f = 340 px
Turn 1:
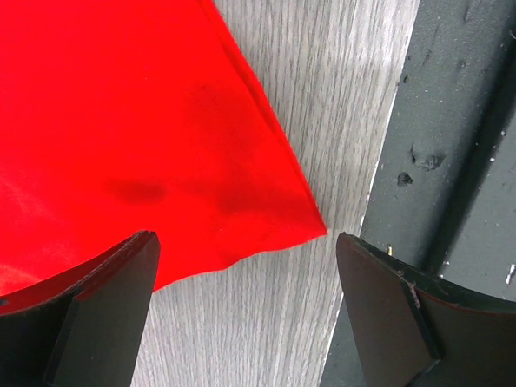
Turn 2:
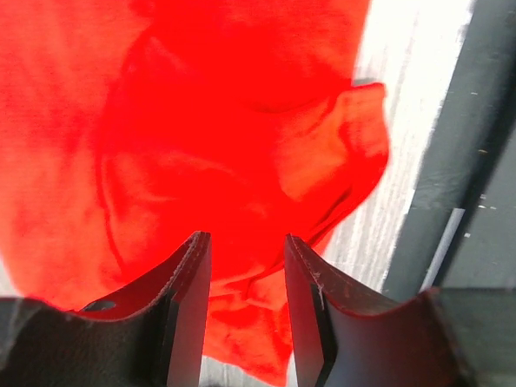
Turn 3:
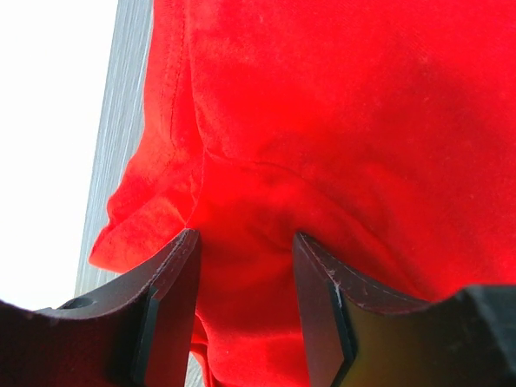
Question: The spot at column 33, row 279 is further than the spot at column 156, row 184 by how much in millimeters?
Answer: About 154 millimetres.

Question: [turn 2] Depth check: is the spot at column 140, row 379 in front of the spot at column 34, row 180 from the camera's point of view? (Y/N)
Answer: Y

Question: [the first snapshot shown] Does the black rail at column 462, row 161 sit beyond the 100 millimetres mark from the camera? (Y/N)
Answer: Y

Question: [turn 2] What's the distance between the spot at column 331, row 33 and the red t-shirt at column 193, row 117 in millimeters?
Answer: About 81 millimetres.

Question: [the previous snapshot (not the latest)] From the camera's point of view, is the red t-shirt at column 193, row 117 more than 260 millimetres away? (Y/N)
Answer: N

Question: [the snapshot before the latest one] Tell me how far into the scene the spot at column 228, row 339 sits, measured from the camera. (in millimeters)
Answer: The depth is 265 millimetres.

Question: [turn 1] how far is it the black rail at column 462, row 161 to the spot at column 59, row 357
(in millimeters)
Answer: About 163 millimetres apart.

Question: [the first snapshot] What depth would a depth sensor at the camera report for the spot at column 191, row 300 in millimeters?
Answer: Approximately 196 millimetres.

